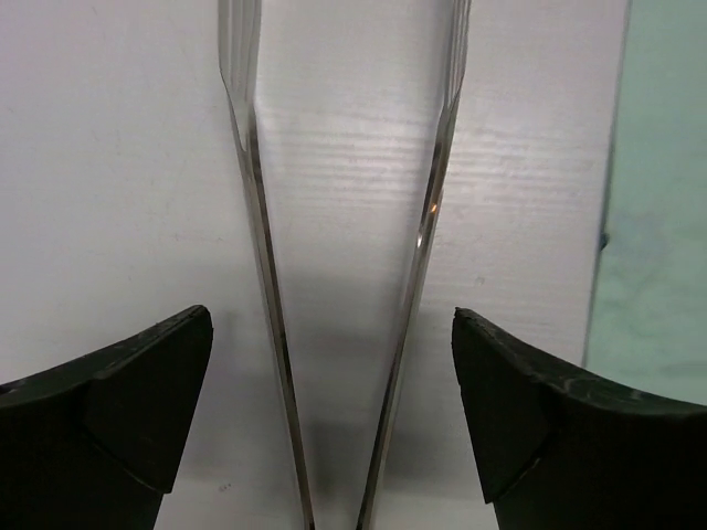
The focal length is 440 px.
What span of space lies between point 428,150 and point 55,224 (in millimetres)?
160

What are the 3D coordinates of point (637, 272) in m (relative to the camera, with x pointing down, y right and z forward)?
(0.001, 0.120, 0.175)

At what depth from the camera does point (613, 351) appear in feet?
0.586

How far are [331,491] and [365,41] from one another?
0.624 ft

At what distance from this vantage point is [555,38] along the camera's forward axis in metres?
0.170

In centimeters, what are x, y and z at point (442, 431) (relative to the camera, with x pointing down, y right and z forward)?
(6.9, 4.2, 18.5)

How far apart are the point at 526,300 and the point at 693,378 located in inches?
3.02

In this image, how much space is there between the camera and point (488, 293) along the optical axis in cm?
17.9

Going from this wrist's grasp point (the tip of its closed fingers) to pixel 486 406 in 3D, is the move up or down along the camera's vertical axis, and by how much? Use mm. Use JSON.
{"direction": "down", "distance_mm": 20}

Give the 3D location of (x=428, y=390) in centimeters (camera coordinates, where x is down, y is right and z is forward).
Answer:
(5.1, 3.5, 18.3)

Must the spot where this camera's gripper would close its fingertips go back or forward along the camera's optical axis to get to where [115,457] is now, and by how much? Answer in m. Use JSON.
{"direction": "back", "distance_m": 0.058}

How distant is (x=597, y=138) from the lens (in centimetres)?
17.2

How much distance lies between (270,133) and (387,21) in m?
0.064

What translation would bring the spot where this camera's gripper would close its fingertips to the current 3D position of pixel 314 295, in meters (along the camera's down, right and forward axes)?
(-0.006, -0.008, 0.033)

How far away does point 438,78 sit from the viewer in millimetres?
173

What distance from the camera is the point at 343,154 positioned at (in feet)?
0.580

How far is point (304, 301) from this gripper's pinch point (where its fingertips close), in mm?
35

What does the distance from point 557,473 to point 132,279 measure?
6.75 inches

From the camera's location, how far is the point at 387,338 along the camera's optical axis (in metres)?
0.182

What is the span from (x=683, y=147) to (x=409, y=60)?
4.51 inches

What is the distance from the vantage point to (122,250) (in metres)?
0.184

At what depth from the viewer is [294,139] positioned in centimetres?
17.7
